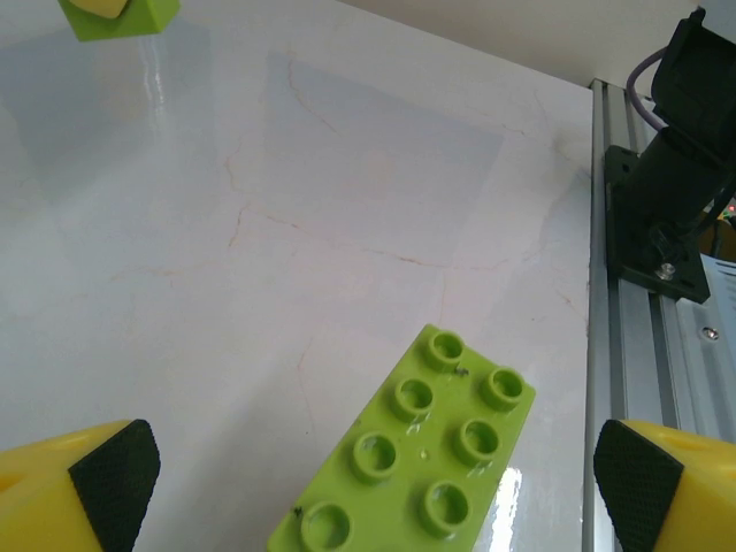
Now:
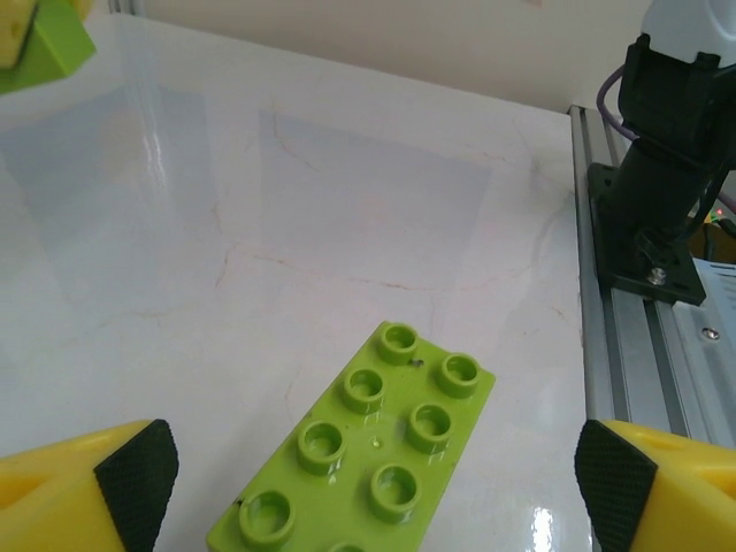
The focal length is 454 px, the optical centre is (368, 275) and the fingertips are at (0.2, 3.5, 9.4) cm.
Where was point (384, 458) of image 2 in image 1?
[432, 470]
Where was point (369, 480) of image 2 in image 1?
[422, 495]
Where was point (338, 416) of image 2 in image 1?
[390, 428]
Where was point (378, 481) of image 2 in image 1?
[431, 497]
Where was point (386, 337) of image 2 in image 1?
[434, 345]
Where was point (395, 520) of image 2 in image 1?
[442, 535]
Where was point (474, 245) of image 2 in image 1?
[485, 223]
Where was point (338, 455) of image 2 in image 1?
[393, 470]
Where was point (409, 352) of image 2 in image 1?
[456, 362]
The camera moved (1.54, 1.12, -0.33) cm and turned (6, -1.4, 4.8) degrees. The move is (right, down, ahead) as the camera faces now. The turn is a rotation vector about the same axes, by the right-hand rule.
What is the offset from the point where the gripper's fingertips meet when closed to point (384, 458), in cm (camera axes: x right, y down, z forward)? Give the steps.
Same point in image 1: (432, 470)
Lens distortion: small
Corrected for the turn = (432, 470) rotated by (-6, 1.4, -4.8) degrees = (466, 523)
Shift in x = 466 − 384 = 82 px
Pixels from centre = 466 − 368 = 98 px
Depth = (focal length × move right − pixels from centre × move ahead) / shift = (454 × 1.54 − 98 × (-0.33)) / 82 = (699.16 − (-32.34)) / 82 = 731.5 / 82 = 8.9 cm
Right of the camera = (x − centre x) × depth / focal length = (384 − 368) × 8.9 / 454 = 0.3 cm
Down from the camera = (y − centre y) × depth / focal length = (458 − 275) × 8.9 / 454 = 3.6 cm
Offset = (right, down, depth) − fingertips = (0.3, 3.6, 8.9) − (0.2, 3.5, 9.4) = (0.1, 0.1, -0.5) cm
Would closing now pinch that exact spot? yes
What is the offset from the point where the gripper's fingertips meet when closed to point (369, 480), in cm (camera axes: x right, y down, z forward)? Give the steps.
Same point in image 1: (422, 495)
Lens distortion: small
Corrected for the turn = (422, 495) rotated by (-6, 1.4, -4.8) degrees = (458, 552)
Shift in x = 458 − 369 = 89 px
Pixels from centre = 458 − 368 = 90 px
Depth = (focal length × move right − pixels from centre × move ahead) / shift = (454 × 1.54 − 90 × (-0.33)) / 89 = (699.16 − (-29.7)) / 89 = 728.86 / 89 = 8.2 cm
Right of the camera = (x − centre x) × depth / focal length = (369 − 368) × 8.2 / 454 = 0.0 cm
Down from the camera = (y − centre y) × depth / focal length = (480 − 275) × 8.2 / 454 = 3.7 cm
Offset = (right, down, depth) − fingertips = (0.0, 3.7, 8.2) − (0.2, 3.5, 9.4) = (-0.2, 0.2, -1.2) cm
Would closing now pinch that exact spot? yes
